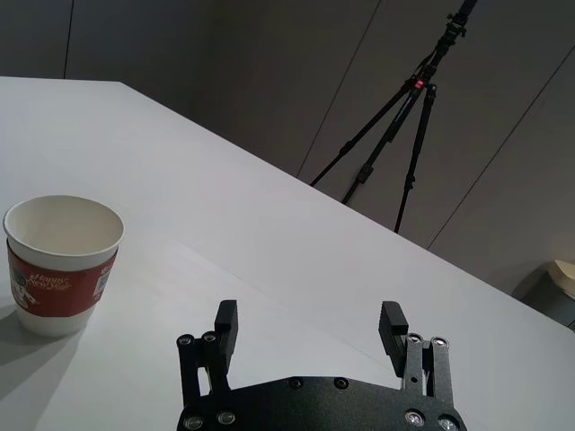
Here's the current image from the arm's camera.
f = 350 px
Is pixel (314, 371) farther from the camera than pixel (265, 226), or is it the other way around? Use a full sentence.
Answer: In terms of distance to the camera, between pixel (314, 371) and pixel (265, 226) the larger belongs to pixel (265, 226).
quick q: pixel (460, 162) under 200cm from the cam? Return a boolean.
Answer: False
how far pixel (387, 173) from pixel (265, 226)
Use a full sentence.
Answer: Between pixel (387, 173) and pixel (265, 226), the distance is 291cm.
